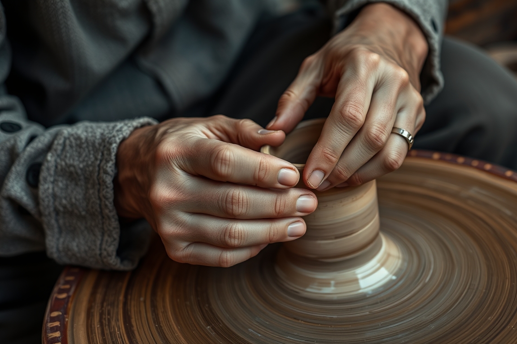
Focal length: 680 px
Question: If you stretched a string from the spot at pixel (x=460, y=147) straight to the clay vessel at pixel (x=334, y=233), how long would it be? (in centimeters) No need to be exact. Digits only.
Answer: 21

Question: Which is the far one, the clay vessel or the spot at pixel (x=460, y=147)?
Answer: spot at pixel (x=460, y=147)

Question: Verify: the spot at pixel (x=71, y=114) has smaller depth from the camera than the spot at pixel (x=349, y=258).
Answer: No

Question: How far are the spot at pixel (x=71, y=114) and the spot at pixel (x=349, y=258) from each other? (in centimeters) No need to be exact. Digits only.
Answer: 29

